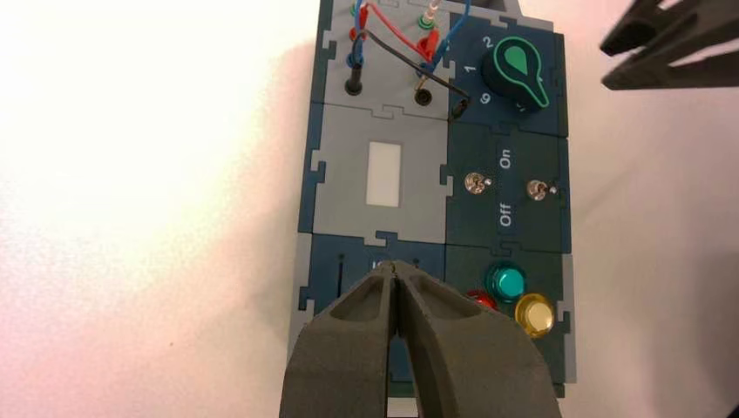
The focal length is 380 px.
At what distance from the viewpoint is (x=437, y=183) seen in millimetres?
295

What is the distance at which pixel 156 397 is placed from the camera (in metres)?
0.31

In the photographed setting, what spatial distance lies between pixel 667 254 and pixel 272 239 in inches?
17.20

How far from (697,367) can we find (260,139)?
0.53 m

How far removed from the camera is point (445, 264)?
28.5 cm

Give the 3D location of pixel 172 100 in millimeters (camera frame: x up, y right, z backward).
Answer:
(105, -185, -355)

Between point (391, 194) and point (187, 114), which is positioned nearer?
point (391, 194)

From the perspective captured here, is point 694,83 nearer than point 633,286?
Yes

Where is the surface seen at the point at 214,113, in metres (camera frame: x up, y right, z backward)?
(0.093, -0.147, -0.360)

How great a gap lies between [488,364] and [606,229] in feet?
1.38

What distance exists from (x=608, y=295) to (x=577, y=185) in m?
0.12

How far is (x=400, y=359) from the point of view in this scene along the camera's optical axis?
10.54 inches

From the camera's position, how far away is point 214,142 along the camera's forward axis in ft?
1.17

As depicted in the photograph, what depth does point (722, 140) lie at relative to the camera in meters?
0.47

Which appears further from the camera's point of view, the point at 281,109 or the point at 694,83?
the point at 281,109

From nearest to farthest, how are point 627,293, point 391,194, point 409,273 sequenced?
point 409,273, point 391,194, point 627,293

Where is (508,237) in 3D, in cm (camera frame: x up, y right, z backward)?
(-2.1, 11.1, -29.8)

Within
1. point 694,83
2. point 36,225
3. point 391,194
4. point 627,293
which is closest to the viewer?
point 694,83

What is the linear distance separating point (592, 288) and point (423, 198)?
9.60 inches

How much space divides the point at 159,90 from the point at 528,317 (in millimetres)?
379

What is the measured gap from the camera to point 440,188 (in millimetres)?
294

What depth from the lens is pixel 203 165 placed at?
1.149ft

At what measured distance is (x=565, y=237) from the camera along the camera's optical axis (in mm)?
307
